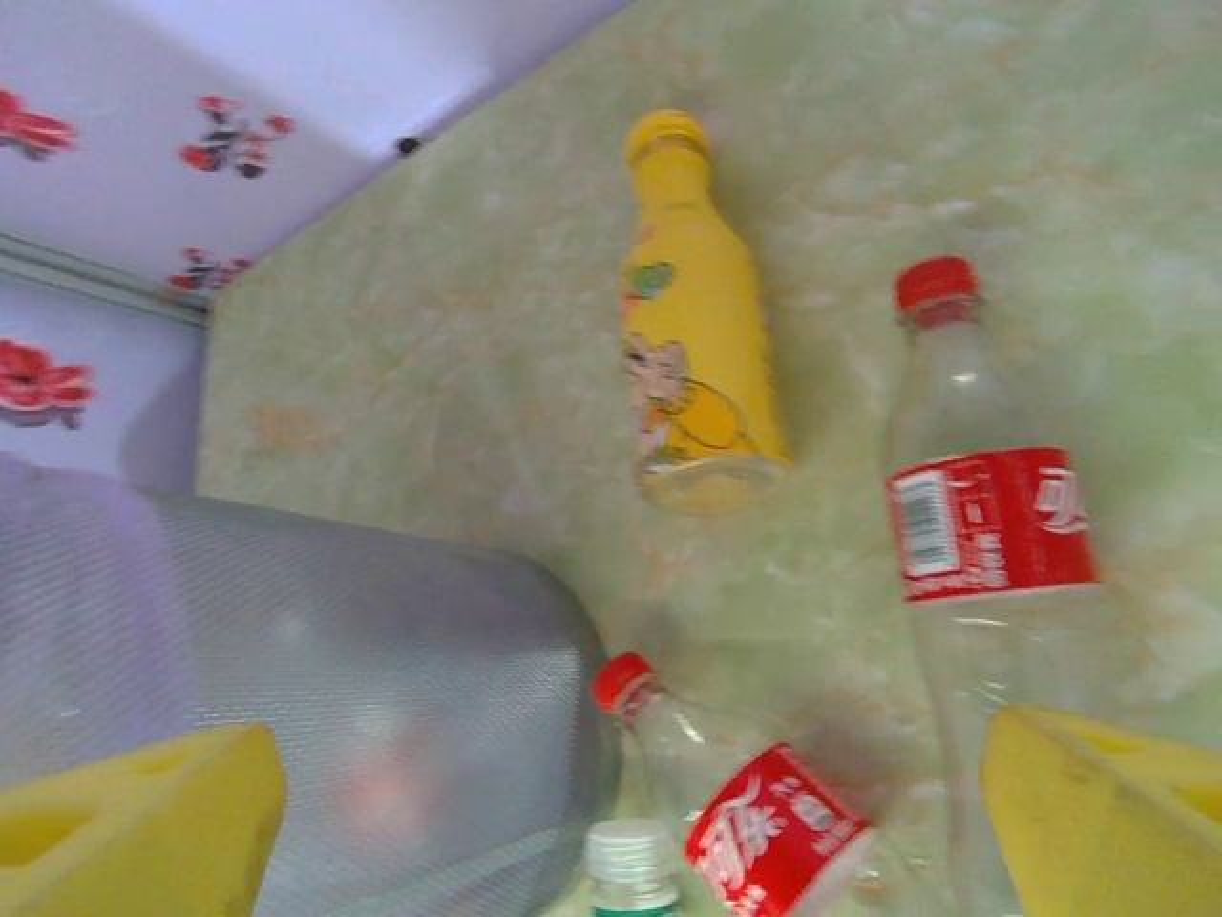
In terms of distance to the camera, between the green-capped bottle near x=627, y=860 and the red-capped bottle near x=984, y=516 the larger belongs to the green-capped bottle.
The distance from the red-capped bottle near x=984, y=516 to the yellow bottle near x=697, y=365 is 5 in.
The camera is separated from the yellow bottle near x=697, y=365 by 12 in.
